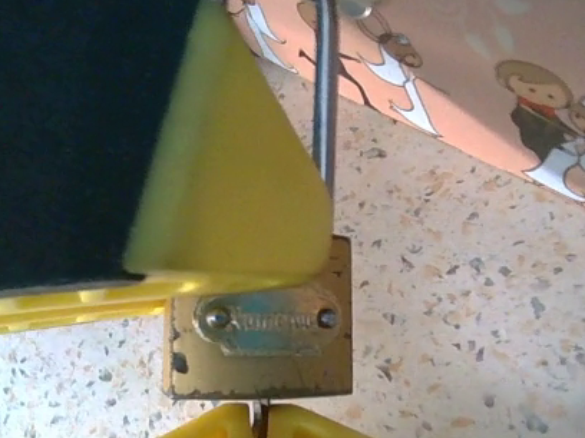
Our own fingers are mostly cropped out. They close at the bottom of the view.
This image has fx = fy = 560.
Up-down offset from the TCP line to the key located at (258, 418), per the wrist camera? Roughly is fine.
up: 8 millimetres

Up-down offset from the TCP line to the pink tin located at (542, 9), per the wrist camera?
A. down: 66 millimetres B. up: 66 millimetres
B

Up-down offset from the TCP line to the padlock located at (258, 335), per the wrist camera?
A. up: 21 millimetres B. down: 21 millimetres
A

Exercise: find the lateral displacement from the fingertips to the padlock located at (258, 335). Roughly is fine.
left: 1 millimetre

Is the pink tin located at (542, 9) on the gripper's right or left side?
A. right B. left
A

